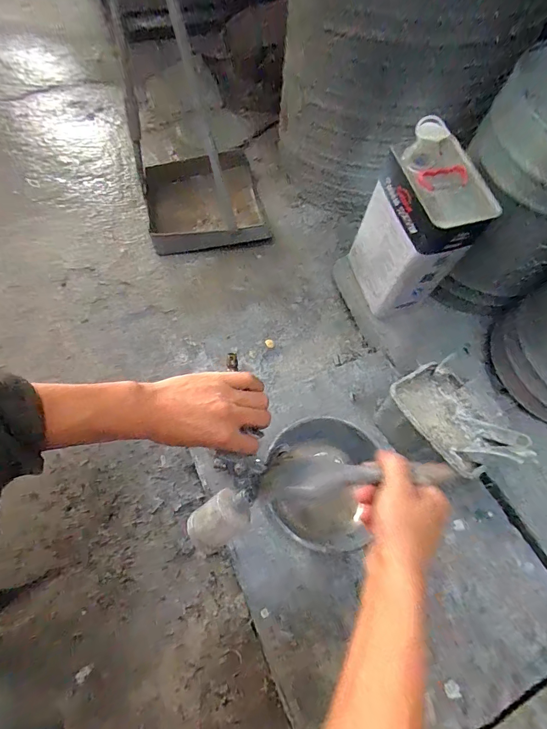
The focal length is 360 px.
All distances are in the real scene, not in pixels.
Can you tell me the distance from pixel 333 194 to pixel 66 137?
75.8 centimetres

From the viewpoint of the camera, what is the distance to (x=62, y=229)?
0.866 meters

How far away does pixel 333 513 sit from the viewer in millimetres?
496

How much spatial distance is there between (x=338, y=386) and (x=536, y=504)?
35.0 centimetres

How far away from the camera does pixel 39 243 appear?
33.00 inches

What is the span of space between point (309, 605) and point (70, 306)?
0.699 metres

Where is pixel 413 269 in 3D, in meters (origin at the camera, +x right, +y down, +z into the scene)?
(0.220, -0.149, 0.561)

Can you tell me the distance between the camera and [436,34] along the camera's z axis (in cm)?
55.0

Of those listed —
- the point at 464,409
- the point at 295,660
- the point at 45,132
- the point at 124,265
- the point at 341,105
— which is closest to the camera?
the point at 295,660

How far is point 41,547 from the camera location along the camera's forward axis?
547mm

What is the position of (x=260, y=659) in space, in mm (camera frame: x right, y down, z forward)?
(-17, 397, 482)

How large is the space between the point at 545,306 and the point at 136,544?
0.754m

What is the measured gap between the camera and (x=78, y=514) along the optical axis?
0.575 meters

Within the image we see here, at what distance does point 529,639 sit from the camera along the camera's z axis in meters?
0.464

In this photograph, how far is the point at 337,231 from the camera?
847 mm

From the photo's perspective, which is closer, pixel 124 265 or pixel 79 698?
pixel 79 698

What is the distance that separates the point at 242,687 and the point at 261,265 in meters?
0.756

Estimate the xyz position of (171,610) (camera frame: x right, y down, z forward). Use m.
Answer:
(-0.146, 0.351, 0.511)

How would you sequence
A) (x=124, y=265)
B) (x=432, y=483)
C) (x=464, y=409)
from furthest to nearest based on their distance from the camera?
(x=124, y=265), (x=464, y=409), (x=432, y=483)

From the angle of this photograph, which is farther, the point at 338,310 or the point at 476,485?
the point at 338,310

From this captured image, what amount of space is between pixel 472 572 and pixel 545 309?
0.424 meters

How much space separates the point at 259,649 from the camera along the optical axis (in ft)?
1.596

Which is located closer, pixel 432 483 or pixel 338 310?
pixel 432 483
